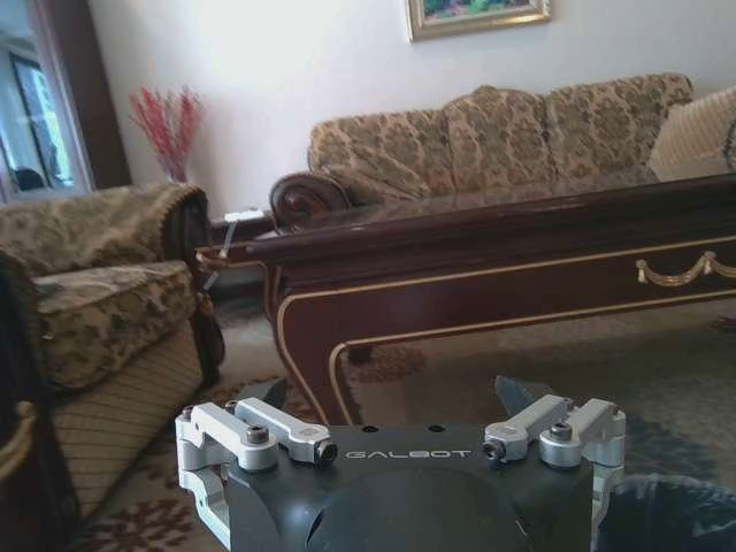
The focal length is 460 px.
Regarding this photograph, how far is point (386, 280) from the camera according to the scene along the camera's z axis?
74.5cm

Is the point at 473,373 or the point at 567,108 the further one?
the point at 567,108

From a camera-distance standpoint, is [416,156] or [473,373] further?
[416,156]

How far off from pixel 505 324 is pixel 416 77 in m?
2.269

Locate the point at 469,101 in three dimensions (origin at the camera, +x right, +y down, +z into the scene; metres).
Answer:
(0.539, -0.984, 2.451)

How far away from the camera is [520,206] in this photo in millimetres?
699

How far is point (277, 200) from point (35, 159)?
155.7 cm

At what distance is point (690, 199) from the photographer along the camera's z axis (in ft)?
2.290

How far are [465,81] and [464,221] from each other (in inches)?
89.24

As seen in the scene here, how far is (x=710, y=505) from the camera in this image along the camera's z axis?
0.415 metres

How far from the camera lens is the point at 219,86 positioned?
2656 millimetres

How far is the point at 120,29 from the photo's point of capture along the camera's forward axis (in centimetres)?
259.7

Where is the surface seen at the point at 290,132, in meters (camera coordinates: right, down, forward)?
(-0.480, -0.899, 2.705)

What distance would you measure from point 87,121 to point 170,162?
1.465 feet

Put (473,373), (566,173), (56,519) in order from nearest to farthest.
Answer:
(56,519) < (473,373) < (566,173)

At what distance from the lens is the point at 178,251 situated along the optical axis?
4.367ft

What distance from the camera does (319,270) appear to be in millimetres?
740

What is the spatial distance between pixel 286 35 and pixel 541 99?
4.860ft

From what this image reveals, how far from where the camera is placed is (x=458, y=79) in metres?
2.643

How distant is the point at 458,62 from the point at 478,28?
21.5 cm

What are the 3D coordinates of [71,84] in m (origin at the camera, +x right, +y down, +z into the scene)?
(-1.538, -1.023, 2.308)

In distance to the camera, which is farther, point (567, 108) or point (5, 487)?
point (567, 108)

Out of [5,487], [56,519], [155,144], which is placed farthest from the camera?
[155,144]
